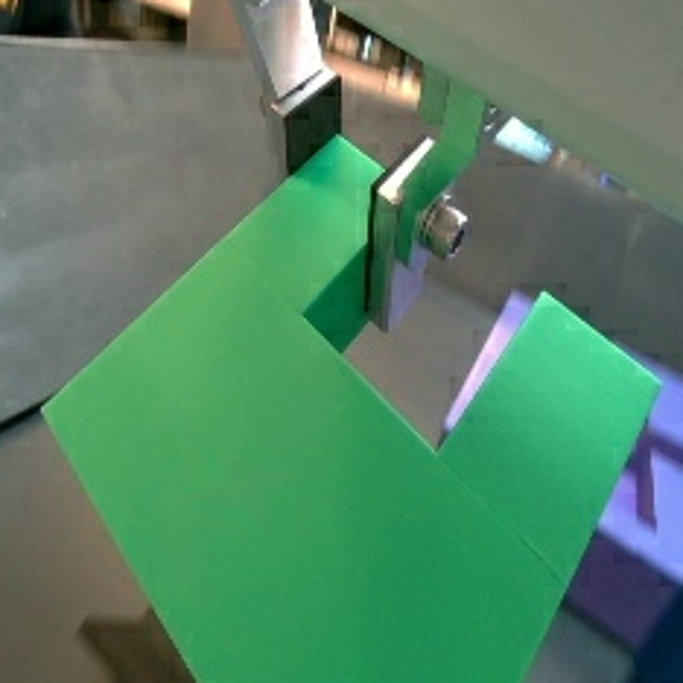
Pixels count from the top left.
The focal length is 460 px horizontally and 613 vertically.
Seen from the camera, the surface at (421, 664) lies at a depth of 7.8 cm.
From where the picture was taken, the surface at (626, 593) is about 27.3 cm away.
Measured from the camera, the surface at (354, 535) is 8.8 cm away.
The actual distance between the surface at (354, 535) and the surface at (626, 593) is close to 26.3 cm.
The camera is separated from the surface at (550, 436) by 9.7 cm.
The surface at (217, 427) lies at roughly 9.8 cm from the camera.
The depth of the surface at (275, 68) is 12.2 cm.
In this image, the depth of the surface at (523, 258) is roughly 55.4 cm.
